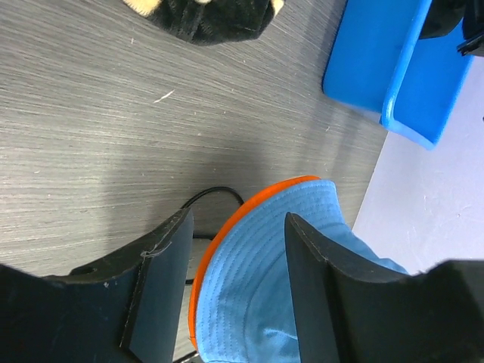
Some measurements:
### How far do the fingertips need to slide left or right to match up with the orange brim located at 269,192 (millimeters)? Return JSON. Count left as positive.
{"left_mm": -30}

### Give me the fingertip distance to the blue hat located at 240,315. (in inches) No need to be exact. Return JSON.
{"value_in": 6}

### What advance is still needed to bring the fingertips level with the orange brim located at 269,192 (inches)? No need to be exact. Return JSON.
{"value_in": 4}

